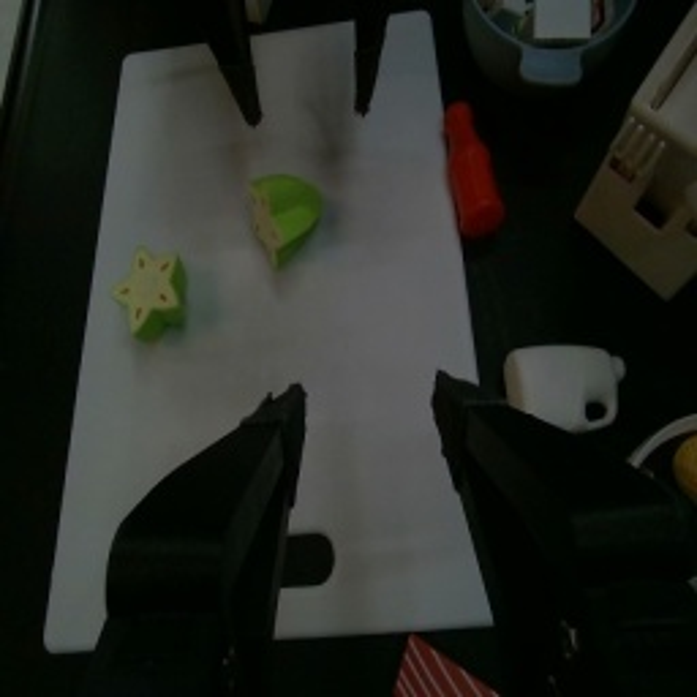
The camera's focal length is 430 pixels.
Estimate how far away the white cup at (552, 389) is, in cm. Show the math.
True size: about 5.8 cm
Endpoints: (507, 389), (616, 389)
Size in pixels = 616 - 507 = 109 px
Distance from the camera = focal length * true size / size in pixels = 430 * 5.8 / 109 = 22.9 cm
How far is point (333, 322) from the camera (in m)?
0.272
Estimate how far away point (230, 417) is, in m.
0.258
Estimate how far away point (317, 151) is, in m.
0.315
